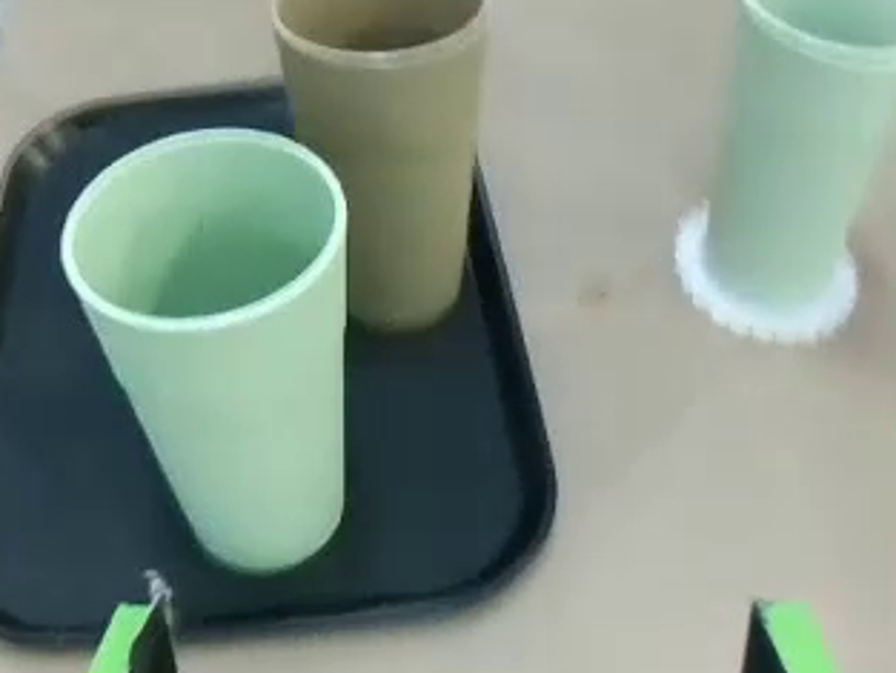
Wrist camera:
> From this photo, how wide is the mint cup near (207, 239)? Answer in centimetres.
7.6 cm
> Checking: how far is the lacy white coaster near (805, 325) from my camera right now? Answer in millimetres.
493 mm
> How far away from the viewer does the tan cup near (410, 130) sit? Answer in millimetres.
392 mm
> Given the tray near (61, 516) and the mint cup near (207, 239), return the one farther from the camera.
The tray
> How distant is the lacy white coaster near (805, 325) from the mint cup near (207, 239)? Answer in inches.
11.7 in
